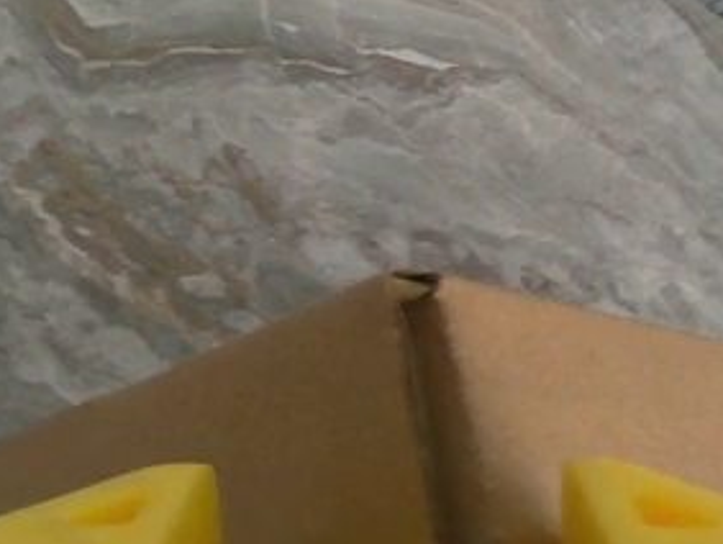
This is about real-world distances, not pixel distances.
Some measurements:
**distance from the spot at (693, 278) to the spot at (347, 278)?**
28.9 cm

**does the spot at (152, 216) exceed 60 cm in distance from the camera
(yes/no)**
no

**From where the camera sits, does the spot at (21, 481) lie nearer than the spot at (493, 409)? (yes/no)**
no

